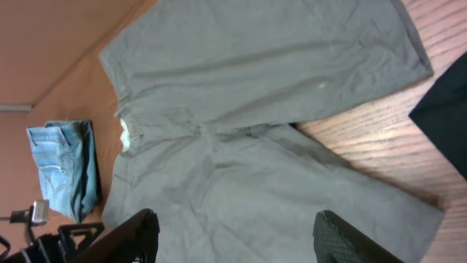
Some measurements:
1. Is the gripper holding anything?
No, the gripper does not appear to be holding anything.
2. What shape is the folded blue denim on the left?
It is folded into a roughly rectangular bundle.
3. What is the distance that the fingertips are from the grey shorts near (254, 101)? A rough figure will do. Don't use digits.
Twenty-nine centimetres.
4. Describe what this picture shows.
A dark grey garment is spread out on a brown wooden surface, with a folded piece of blue denim to its left, a black object at the right edge and dark gripper parts along the bottom.
